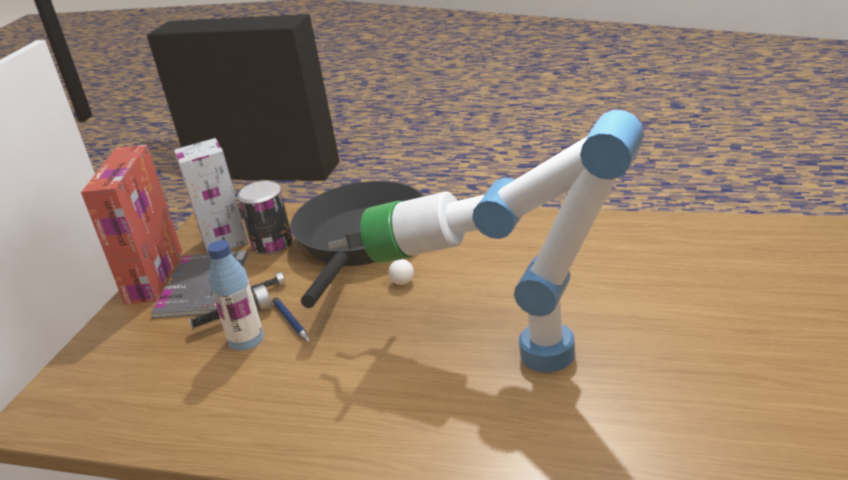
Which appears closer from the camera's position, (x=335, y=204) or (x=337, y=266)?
(x=337, y=266)

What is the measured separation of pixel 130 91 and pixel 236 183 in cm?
162.5

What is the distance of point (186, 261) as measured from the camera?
4.879ft

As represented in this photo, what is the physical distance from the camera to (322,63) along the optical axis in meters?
4.875

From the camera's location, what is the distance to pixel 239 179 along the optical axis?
370.0 cm

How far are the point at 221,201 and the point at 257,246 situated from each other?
0.099 metres

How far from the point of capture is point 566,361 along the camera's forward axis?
112.5 centimetres

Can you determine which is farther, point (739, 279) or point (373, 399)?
point (739, 279)

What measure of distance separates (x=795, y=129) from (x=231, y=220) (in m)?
2.678

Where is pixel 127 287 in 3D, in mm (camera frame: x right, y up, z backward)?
(-483, -77, -1393)

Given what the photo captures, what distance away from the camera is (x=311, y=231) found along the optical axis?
1521 mm

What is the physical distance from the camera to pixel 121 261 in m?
1.367

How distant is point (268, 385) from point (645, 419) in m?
0.507

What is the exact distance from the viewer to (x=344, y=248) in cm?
146.5

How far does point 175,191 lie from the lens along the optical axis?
3.690 metres

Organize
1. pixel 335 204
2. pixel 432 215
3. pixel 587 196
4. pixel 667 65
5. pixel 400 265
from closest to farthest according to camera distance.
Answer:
pixel 587 196 < pixel 432 215 < pixel 400 265 < pixel 335 204 < pixel 667 65

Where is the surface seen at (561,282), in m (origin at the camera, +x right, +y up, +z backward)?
(0.173, -0.053, -1.074)

